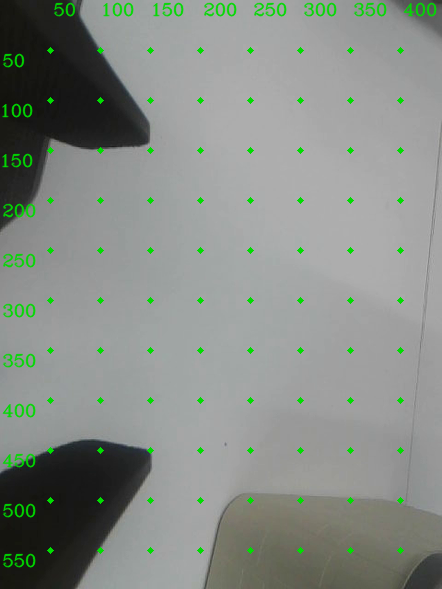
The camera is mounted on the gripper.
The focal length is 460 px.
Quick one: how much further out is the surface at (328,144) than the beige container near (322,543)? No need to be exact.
18 cm behind.
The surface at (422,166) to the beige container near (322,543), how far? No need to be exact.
Around 54 cm.
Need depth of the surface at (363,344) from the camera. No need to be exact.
It's 59 cm away.
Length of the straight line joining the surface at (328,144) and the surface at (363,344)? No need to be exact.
Somewhere around 25 cm.
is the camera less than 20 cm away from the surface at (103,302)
no
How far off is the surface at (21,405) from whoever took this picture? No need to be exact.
Maybe 33 cm.
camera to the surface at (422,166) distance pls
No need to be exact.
Depth: 68 cm.
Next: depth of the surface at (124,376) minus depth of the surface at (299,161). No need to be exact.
My estimate is -14 cm.
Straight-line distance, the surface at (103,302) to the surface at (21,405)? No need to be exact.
About 9 cm, straight-line.
